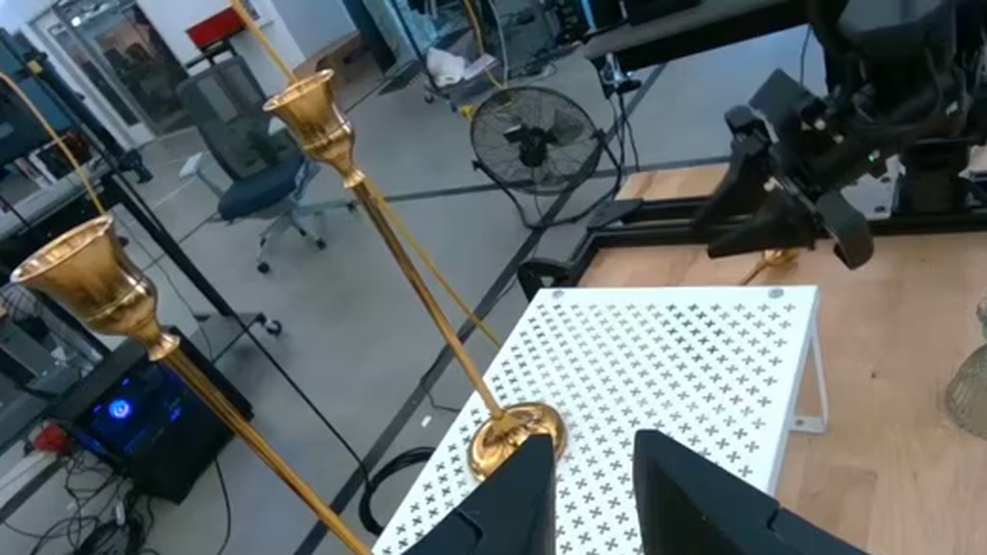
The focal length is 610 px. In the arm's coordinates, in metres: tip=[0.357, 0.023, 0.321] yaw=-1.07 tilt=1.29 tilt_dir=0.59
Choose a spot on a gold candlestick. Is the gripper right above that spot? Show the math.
Gold candlestick: pixel (80, 270)
Spot straight below the gripper: below the picture
Gap right in the picture ≈ -0.141 m
Gap up in the picture ≈ 0.083 m
Picture right, in the arm's axes = (cos(yaw), sin(yaw)) = (cos(-1.07), sin(-1.07)) = (0.480, -0.877)
Picture up, in the arm's axes = (-sin(yaw), cos(yaw)) = (0.877, 0.480)
Move = gap right · picture right + gap up · picture up = -0.141 · (0.480, -0.877) + 0.083 · (0.877, 0.480) = (0.005, 0.163) m
Goal = tip + move = (0.357, 0.023) + (0.005, 0.163) = (0.362, 0.186) m
Length of the move = √(0.005² + 0.163²) = 0.163 m
Lined up (within 0.02 m)? 0.163 ≥ 0.02, so no
